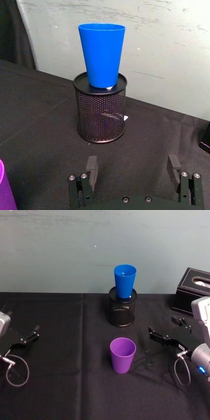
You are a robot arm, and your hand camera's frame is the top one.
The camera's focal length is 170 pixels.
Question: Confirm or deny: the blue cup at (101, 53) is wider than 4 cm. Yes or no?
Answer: Yes

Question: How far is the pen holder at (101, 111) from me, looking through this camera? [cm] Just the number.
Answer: 25.3

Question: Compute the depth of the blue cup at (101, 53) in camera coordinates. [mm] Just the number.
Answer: 219

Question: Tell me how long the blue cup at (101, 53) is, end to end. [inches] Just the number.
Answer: 3.8

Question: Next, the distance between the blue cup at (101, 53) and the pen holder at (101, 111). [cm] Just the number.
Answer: 8.3

